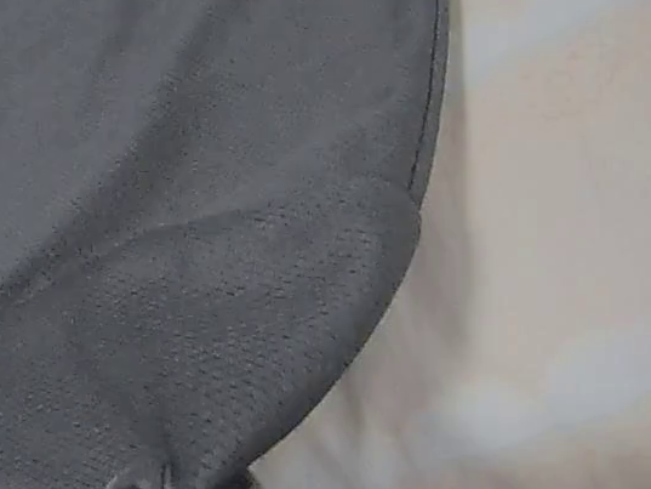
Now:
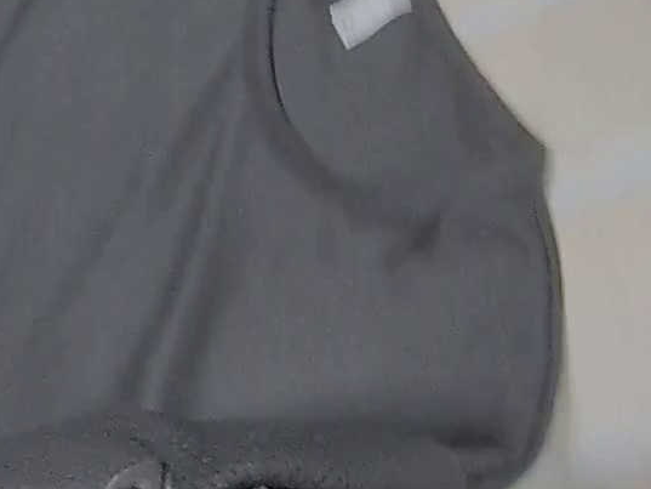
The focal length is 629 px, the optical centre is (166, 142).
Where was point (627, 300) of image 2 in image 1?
[604, 163]
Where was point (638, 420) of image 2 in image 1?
out of view
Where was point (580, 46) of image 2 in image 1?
out of view
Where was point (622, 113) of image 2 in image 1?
out of view
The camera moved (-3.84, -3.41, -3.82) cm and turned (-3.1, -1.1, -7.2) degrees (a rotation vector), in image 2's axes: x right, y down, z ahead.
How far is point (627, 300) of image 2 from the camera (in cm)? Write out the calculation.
Same point in image 1: (604, 163)
Lens distortion: too large to triangulate
Estimated depth: about 14.8 cm
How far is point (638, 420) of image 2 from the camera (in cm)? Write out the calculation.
Same point in image 1: out of view, so can't triangulate
Estimated depth: about 13.5 cm
